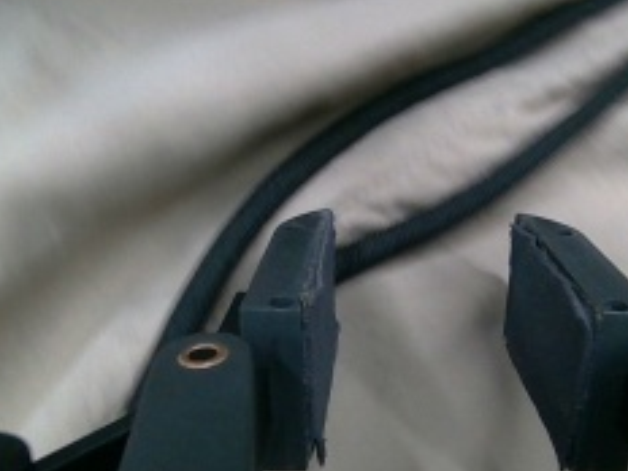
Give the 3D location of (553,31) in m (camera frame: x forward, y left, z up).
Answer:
(0.164, -0.069, 0.059)

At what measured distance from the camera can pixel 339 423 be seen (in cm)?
12.1

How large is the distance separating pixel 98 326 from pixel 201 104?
0.06 metres

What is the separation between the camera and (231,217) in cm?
14.6

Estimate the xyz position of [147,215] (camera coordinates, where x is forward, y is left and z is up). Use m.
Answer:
(0.154, 0.042, 0.005)

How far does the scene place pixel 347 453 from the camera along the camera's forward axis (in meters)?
0.12

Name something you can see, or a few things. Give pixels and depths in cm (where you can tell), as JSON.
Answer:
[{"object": "trousers", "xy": [74, 120], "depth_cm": 15.3}, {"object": "thin black cord", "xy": [439, 82]}]

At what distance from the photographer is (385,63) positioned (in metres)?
0.16

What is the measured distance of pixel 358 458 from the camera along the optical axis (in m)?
0.12

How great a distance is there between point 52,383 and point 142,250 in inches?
1.49

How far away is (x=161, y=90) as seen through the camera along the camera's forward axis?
0.15 meters

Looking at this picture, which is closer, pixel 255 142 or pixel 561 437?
pixel 561 437

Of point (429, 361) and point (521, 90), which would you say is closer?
point (429, 361)

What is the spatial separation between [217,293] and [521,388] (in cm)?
6.9

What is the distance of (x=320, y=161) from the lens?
15.2 cm

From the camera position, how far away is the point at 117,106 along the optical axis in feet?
0.50

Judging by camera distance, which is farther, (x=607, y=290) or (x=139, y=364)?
(x=139, y=364)

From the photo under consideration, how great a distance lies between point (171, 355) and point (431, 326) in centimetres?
7.0
